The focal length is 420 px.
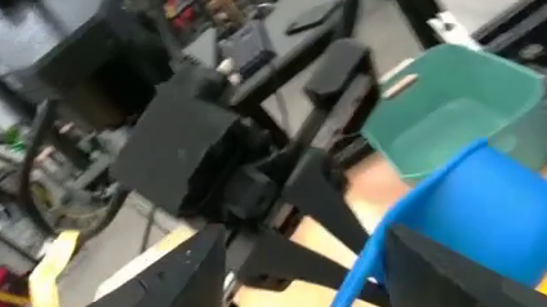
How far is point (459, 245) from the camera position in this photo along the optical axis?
151 mm

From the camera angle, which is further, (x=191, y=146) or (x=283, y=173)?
(x=283, y=173)

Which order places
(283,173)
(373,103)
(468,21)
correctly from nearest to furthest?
(283,173)
(373,103)
(468,21)

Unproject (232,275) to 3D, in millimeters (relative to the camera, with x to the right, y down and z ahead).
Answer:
(-20, 59, 199)

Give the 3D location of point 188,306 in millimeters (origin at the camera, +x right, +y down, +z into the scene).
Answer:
(-15, 27, 72)

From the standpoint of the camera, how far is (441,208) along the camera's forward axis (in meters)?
0.15

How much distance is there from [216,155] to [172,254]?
3.63 inches

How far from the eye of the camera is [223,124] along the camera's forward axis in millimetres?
165

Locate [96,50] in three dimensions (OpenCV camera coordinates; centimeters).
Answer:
(-7.8, -4.5, 18.4)

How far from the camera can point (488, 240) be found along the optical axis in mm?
149

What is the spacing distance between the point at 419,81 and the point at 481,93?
0.242ft

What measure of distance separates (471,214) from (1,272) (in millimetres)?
4831

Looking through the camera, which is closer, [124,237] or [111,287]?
[111,287]

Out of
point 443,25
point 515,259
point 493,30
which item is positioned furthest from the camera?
point 493,30

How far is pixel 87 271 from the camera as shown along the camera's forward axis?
139.61 inches

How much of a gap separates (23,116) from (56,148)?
0.344 ft

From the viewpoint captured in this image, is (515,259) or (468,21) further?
(468,21)

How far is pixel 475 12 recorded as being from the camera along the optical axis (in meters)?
2.25

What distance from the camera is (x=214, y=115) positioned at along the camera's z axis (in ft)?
0.54

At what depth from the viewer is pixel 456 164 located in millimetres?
162

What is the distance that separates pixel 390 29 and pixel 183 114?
275.6 centimetres

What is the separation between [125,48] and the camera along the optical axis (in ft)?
0.64

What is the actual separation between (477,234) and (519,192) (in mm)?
23
